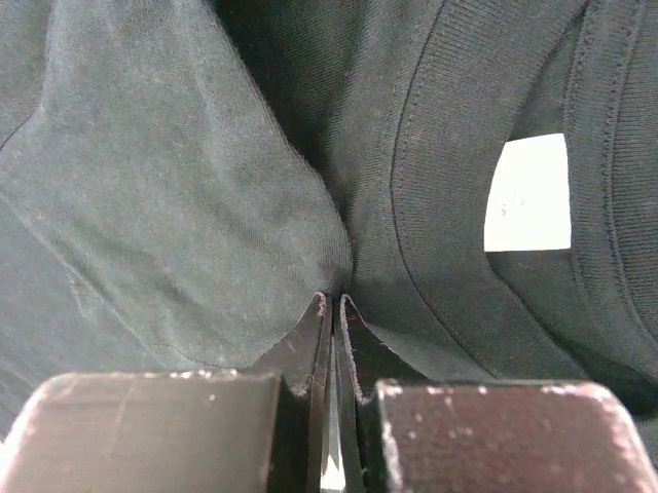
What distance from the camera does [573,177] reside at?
0.328 feet

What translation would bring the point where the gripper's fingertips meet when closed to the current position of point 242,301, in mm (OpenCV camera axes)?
(-36, 1, 8)

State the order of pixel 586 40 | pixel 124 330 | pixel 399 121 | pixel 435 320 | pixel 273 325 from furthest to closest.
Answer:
pixel 124 330 → pixel 273 325 → pixel 435 320 → pixel 399 121 → pixel 586 40

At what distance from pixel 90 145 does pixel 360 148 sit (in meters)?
0.098

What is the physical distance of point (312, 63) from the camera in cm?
11.1

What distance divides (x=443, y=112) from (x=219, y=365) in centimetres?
14.3

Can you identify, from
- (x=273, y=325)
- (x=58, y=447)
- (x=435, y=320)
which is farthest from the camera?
(x=273, y=325)

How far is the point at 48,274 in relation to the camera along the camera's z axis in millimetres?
236

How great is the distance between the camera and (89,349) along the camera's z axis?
26.1 cm

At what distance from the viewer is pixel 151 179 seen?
143 mm

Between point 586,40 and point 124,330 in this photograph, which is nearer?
point 586,40

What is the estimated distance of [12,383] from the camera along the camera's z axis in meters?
0.358

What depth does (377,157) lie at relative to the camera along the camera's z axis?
0.374ft

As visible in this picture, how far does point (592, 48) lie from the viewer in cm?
8.8

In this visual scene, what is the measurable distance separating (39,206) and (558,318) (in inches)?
8.03

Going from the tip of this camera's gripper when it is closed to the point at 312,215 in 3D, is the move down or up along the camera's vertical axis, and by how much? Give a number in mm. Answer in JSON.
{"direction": "up", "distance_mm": 30}

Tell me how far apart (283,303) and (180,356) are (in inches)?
2.99

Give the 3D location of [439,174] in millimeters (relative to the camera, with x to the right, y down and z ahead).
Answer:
(28, -22, 111)

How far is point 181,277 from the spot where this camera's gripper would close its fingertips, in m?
0.066

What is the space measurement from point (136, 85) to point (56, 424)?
0.117 metres

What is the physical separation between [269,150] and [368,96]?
0.104 ft

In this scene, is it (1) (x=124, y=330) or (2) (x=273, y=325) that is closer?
(2) (x=273, y=325)

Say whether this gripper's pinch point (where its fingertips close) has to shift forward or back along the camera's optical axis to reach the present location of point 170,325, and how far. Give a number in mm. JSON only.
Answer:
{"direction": "forward", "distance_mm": 32}

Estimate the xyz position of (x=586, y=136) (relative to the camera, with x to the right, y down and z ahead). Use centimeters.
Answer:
(5.9, -2.8, 9.5)

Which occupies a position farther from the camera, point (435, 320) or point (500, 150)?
point (435, 320)

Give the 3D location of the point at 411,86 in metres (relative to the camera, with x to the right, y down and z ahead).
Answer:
(0.019, -0.043, 0.104)

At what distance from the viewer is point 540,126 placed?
3.86 inches
